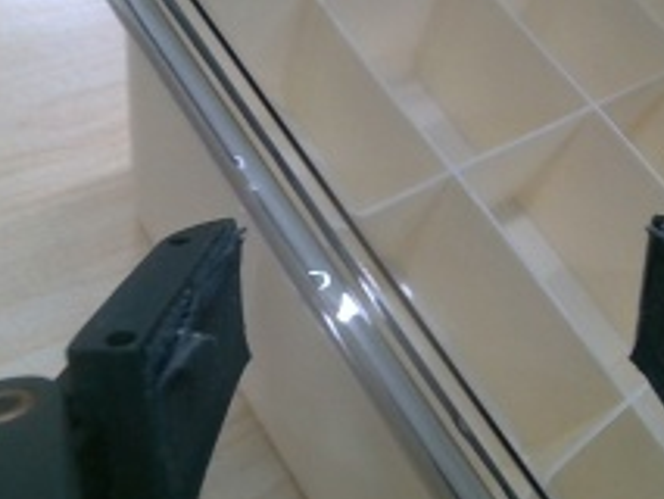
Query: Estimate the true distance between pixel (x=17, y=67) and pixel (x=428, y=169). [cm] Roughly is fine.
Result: 12 centimetres
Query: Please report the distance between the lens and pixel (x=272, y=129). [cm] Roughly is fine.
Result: 11 centimetres
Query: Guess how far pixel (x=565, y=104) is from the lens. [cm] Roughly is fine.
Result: 19 centimetres
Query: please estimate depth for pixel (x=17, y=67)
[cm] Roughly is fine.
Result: 20 centimetres
